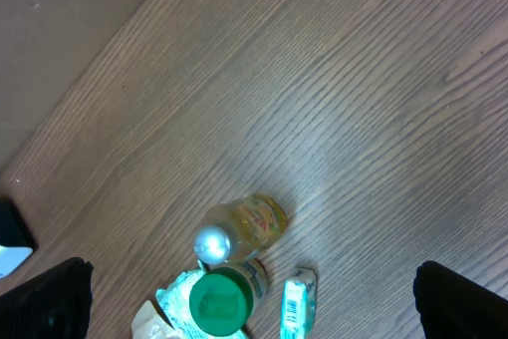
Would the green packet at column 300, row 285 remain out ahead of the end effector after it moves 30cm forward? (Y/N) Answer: N
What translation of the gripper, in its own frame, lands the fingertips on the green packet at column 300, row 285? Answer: 4.1cm right; 19.5cm down; 18.5cm forward
